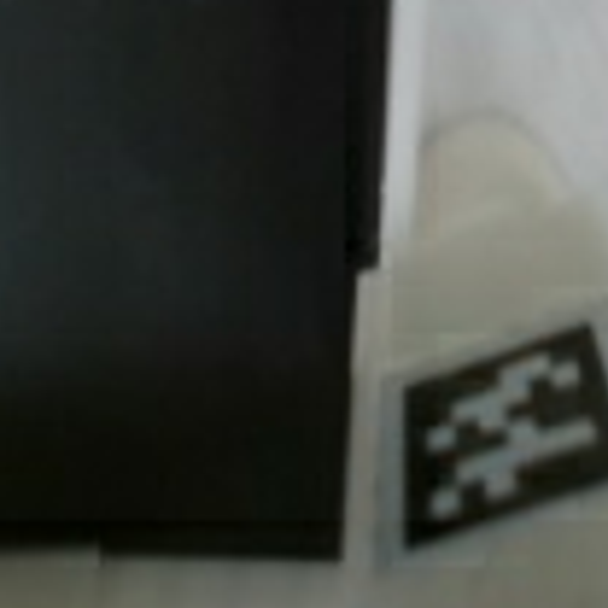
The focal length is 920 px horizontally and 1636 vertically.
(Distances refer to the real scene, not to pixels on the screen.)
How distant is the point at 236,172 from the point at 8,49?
0.035 m

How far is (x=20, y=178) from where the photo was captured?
15.0 centimetres

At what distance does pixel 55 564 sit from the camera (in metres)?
0.161

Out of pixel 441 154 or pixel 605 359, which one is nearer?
pixel 605 359

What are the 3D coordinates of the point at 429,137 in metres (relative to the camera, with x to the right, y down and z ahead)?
(0.019, -0.014, 0.140)

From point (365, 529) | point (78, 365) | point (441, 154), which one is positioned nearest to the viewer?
point (365, 529)

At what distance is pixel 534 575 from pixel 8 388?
0.357 feet

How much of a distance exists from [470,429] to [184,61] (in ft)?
0.237

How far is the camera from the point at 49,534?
162mm

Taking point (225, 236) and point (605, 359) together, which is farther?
point (225, 236)

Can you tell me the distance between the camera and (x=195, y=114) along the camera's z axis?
0.145 metres

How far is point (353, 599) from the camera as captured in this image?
7.4 cm

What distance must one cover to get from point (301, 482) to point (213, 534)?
0.61 inches

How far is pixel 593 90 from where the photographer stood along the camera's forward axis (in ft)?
0.446

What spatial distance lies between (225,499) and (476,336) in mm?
70

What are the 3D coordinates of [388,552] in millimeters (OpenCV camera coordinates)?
(7, 12, 76)

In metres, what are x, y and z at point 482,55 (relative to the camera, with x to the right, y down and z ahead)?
(0.027, -0.021, 0.137)

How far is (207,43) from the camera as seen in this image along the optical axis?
0.468 feet

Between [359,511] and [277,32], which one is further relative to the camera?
[277,32]

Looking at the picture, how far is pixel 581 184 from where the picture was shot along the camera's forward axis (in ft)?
0.456

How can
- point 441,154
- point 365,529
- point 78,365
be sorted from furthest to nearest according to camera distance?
point 78,365
point 441,154
point 365,529

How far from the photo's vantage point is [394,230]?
11.6 centimetres
